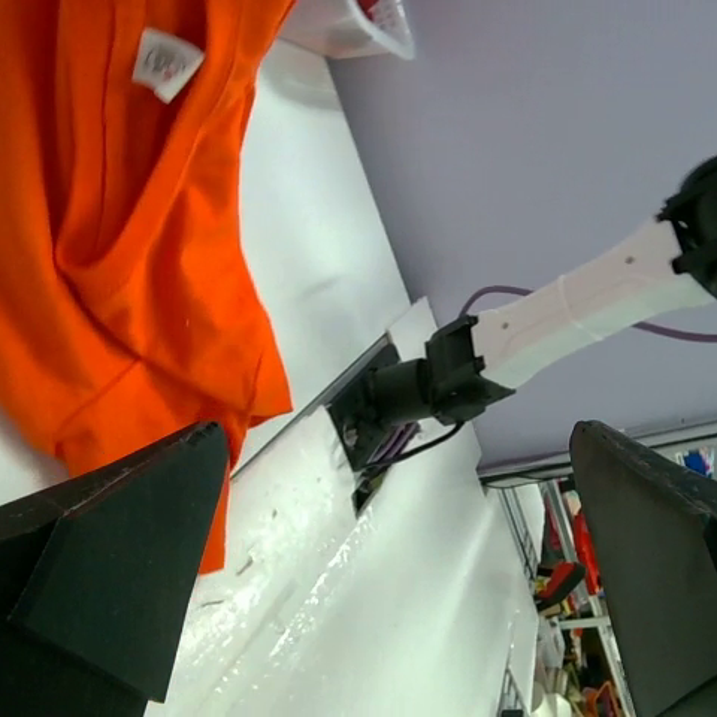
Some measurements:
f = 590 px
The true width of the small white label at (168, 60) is 2.4 centimeters.
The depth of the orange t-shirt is 27.8 centimeters.
